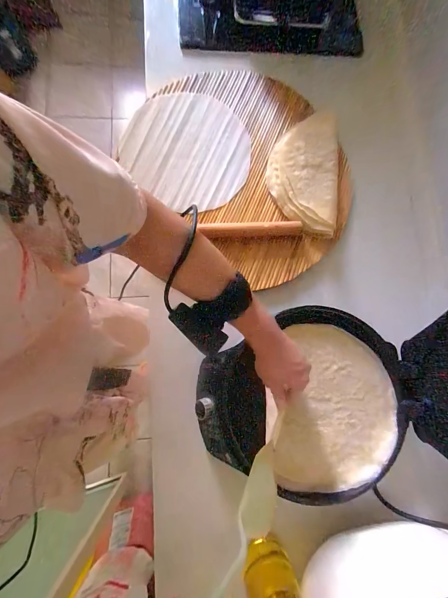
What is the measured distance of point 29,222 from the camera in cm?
20.5

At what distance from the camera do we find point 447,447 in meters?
0.40

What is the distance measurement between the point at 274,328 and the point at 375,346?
8.79 inches

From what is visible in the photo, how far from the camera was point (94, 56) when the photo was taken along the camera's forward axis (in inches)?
51.47

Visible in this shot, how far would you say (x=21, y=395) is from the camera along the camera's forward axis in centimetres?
24.1

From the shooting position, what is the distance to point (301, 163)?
20.56 inches

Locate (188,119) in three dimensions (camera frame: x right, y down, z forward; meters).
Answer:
(-0.068, -0.356, 0.548)

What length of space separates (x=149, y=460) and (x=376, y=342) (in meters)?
0.52

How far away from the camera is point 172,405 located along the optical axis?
679 millimetres

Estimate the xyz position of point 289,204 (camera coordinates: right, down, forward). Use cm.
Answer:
(12.5, -17.9, 51.9)

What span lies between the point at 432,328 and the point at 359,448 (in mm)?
217

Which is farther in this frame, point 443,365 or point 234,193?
point 234,193

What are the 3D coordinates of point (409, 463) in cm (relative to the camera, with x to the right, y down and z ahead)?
(37.6, 33.1, 55.5)

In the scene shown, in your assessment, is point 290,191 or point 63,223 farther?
point 290,191

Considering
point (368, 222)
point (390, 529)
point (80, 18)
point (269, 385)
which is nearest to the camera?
point (269, 385)

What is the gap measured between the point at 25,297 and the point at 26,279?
1.5 cm

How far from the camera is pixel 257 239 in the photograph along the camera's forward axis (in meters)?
0.50

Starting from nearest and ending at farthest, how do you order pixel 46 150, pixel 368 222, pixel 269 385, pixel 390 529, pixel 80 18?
pixel 46 150 < pixel 269 385 < pixel 390 529 < pixel 368 222 < pixel 80 18

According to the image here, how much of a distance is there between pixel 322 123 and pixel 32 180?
53.1 centimetres

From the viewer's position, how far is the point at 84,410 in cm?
38.4

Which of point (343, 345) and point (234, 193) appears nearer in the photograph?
point (343, 345)

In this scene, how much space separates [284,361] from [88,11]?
5.386 ft

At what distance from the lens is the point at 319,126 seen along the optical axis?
0.53 meters
